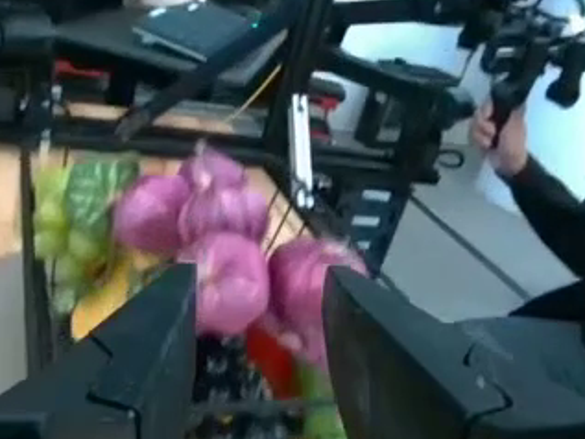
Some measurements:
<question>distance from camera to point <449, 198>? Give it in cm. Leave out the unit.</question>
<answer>294.1</answer>
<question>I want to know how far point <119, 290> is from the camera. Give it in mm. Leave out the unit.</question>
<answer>377</answer>
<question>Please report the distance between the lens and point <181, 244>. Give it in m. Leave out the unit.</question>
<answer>0.357</answer>
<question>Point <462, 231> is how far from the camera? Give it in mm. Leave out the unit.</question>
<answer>2608</answer>
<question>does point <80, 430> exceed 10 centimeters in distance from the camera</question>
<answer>no</answer>
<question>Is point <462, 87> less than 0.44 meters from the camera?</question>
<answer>no</answer>
